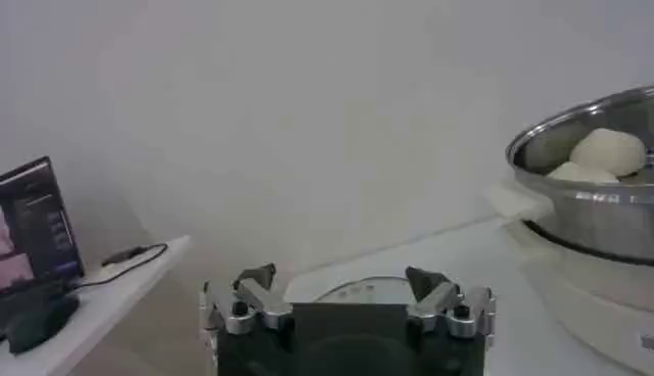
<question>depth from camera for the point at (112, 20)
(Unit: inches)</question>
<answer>26.5 in.</answer>
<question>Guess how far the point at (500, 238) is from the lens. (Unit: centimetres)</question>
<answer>63.1 cm.</answer>
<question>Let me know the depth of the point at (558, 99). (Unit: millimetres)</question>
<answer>615 mm.</answer>
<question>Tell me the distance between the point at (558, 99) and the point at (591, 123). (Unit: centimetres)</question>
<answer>19.8 cm.</answer>
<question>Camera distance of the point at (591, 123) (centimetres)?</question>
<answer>44.7 cm.</answer>
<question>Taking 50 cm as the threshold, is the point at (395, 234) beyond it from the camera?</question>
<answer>Yes.</answer>
